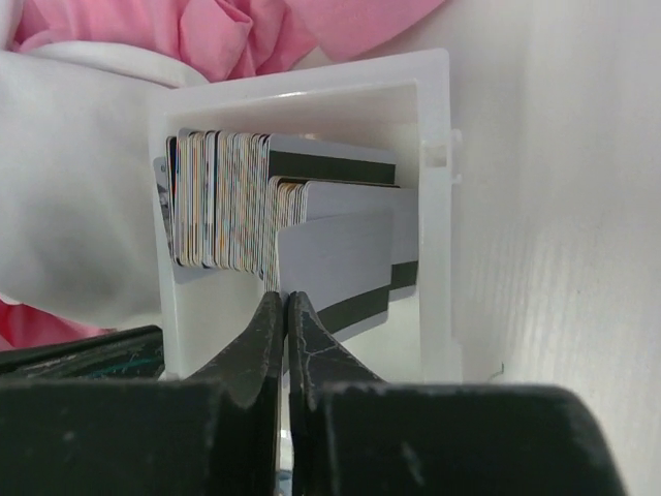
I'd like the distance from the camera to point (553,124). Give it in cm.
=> 21.0
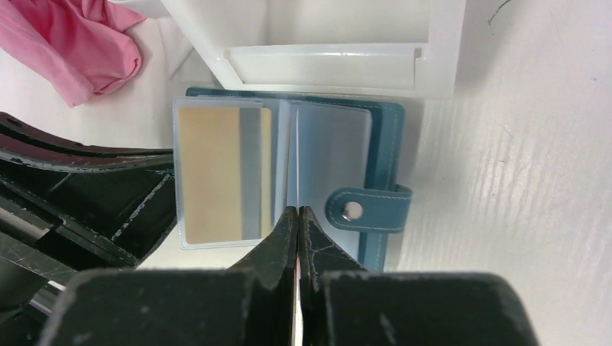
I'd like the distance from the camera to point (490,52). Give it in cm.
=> 15.3
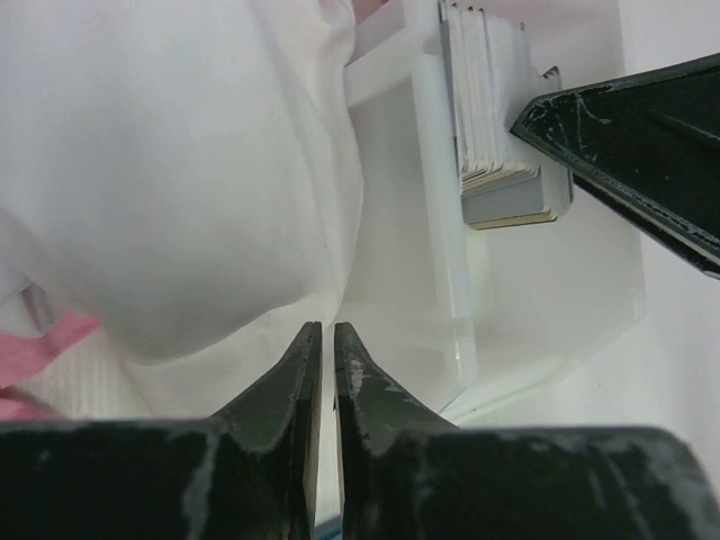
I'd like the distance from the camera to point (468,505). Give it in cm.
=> 3.0
